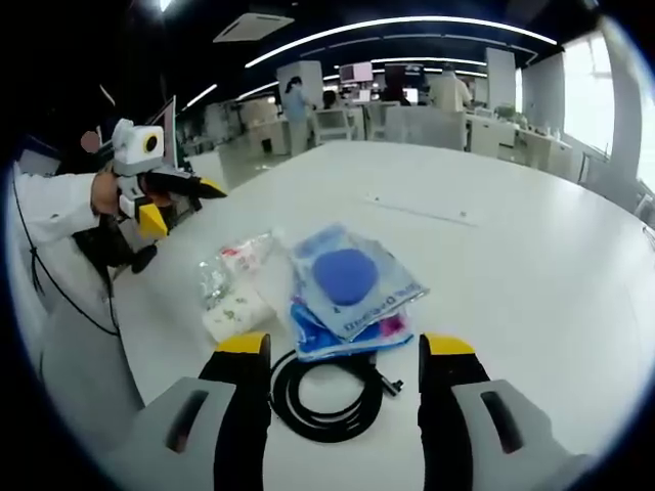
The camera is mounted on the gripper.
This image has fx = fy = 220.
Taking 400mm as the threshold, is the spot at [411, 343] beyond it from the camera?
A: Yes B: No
B
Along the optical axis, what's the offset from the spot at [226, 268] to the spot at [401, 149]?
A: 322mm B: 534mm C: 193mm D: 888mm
B
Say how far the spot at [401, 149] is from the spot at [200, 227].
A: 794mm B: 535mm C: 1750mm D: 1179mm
A
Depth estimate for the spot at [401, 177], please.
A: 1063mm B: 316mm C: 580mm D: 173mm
C
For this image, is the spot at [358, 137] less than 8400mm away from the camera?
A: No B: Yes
B
